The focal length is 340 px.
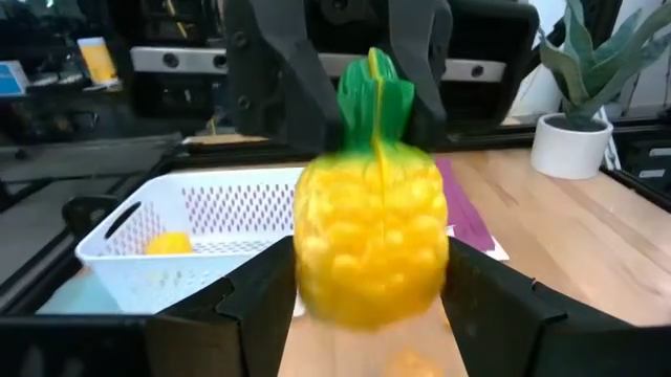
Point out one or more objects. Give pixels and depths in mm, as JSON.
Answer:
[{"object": "white basket", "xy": [199, 225], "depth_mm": 411}, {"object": "toy pineapple", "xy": [372, 235], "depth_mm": 83}]

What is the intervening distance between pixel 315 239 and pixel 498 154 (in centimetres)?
57.9

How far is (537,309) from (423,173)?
4.2 cm

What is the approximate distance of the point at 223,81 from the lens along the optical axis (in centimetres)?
14.6

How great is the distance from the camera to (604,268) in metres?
0.337

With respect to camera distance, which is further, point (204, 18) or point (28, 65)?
point (28, 65)

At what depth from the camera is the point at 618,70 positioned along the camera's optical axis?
0.411 metres

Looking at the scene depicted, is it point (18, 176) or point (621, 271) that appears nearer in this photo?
point (621, 271)

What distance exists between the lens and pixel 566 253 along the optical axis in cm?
35.8

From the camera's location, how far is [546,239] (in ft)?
1.248

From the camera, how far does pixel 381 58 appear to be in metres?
0.091

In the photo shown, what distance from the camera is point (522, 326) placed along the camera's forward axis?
6.4cm

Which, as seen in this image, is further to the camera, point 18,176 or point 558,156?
point 18,176

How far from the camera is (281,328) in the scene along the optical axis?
8.6 cm

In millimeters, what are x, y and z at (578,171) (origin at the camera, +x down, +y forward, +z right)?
(-30, 490, 349)

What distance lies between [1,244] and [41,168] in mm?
1152

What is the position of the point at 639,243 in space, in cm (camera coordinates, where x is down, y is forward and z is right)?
(5.6, 36.7, 32.8)

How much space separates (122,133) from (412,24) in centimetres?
376.4
